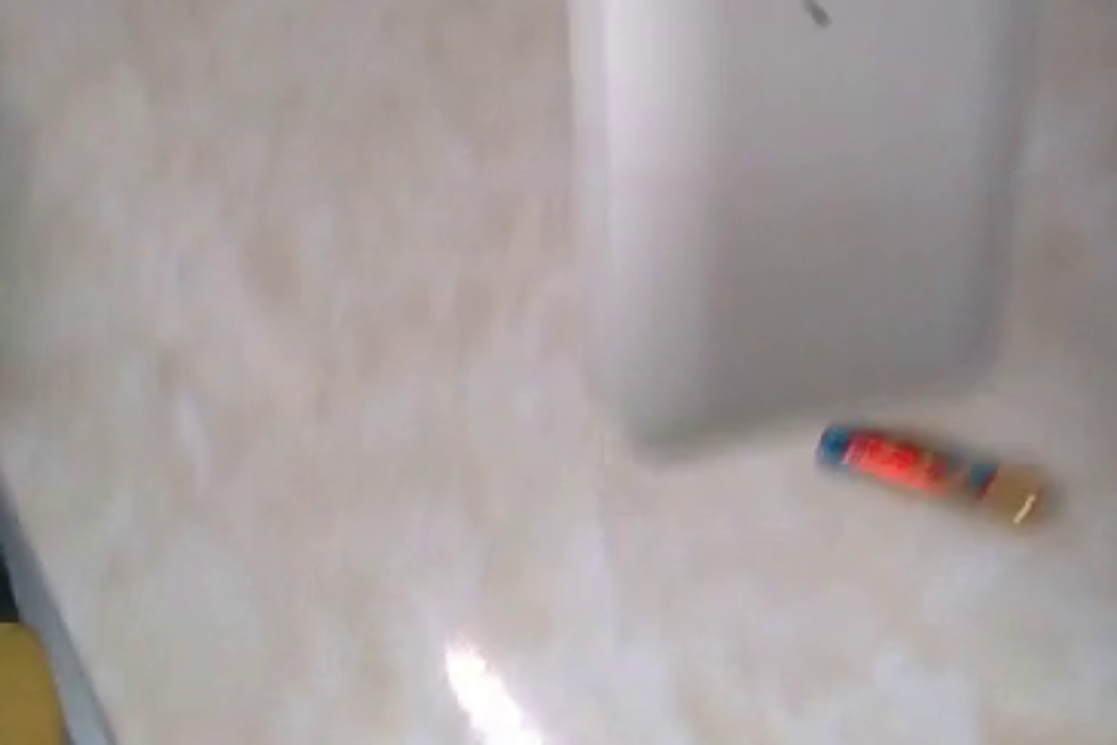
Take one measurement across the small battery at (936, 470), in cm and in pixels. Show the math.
True span ≈ 4.3 cm
Edges: (823, 438), (1043, 501)
Span in pixels = sqrt((1043 - 823)^2 + (501 - 438)^2) = 229 px
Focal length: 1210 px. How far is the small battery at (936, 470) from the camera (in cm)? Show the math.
Depth = focal length * true span / span in pixels = 1210 * 4.3 / 229 = 22.7 cm
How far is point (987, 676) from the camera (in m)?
0.222
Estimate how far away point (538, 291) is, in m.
0.288
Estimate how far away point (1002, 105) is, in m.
0.134
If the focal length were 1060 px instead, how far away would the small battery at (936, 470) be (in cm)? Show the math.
Depth = focal length * true span / span in pixels = 1060 * 4.3 / 229 = 19.9 cm
